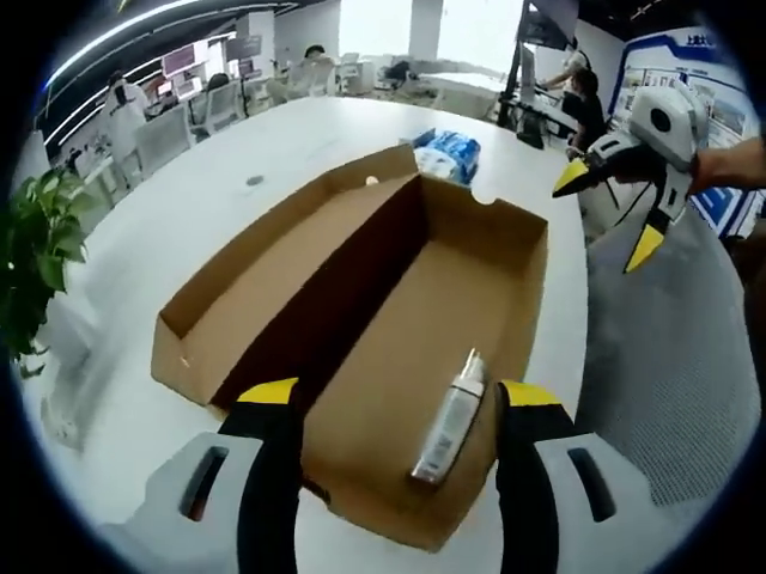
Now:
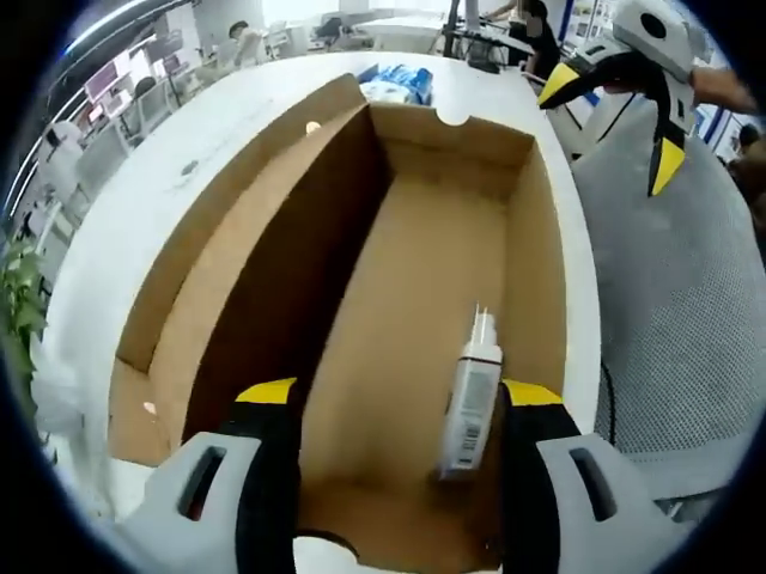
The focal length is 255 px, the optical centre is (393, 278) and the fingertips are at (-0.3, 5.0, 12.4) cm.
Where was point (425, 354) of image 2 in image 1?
[423, 378]
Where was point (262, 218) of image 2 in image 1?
[325, 250]
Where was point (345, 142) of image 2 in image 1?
[396, 204]
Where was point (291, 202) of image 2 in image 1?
[349, 244]
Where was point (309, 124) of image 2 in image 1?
[369, 178]
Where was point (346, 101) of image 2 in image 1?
[401, 168]
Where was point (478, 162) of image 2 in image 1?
[499, 236]
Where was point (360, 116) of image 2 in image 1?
[412, 184]
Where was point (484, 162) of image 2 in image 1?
[504, 237]
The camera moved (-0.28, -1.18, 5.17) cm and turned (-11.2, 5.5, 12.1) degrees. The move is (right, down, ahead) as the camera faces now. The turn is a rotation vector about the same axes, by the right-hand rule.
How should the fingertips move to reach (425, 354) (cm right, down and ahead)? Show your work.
Same point in image 1: (423, 378)
Lens distortion: too large to triangulate
Depth ≈ 17.5 cm
Right of the camera ≈ 2.3 cm
Down from the camera ≈ 5.4 cm
From the fingertips = (right, down, depth) - fingertips = (2.3, 5.4, 17.5) - (-0.3, 5.0, 12.4) = (2.6, 0.4, 5.1) cm
Would the fingertips close on that exact spot? no
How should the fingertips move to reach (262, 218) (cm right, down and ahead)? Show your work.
Same point in image 1: (325, 250)
Lens distortion: too large to triangulate
Depth ≈ 13.2 cm
Right of the camera ≈ -7.6 cm
Down from the camera ≈ -3.5 cm
From the fingertips = (right, down, depth) - fingertips = (-7.6, -3.5, 13.2) - (-0.3, 5.0, 12.4) = (-7.3, -8.5, 0.8) cm
Would the fingertips close on that exact spot? no
